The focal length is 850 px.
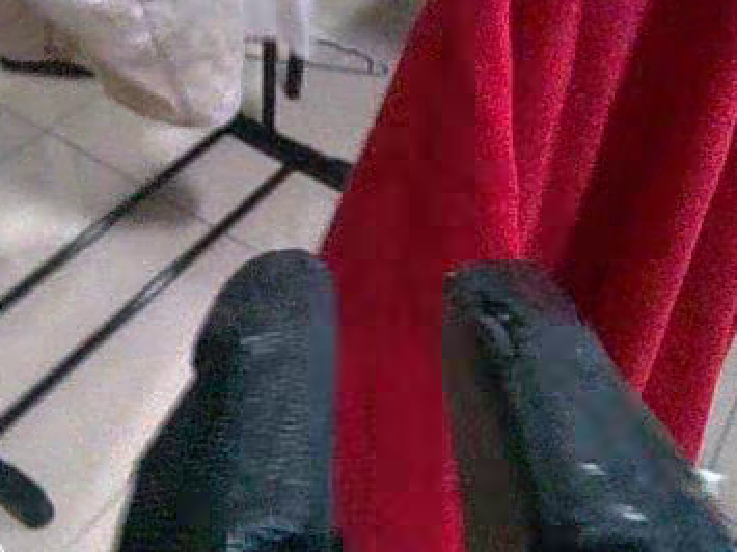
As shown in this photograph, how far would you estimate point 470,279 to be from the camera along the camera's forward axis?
82 millimetres

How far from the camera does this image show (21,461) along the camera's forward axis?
99.3 centimetres

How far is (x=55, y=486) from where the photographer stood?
97.8 cm

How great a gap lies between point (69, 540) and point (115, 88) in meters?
0.518

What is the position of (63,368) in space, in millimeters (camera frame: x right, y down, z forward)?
(-395, 120, 1069)

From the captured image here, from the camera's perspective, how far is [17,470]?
3.166ft

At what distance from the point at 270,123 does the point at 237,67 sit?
433 millimetres

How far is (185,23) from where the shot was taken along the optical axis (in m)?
0.832

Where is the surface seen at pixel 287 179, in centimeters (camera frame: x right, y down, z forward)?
(-13.3, -15.5, 134.9)

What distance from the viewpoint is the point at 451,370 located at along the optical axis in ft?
0.268

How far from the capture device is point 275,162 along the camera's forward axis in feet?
4.491

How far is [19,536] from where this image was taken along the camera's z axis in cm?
93.8

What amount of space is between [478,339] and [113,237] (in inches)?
48.13

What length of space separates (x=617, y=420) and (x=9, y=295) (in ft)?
3.884

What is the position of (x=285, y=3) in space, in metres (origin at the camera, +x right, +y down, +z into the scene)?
(-0.104, -0.337, 1.019)

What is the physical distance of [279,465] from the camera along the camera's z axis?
6.3 cm
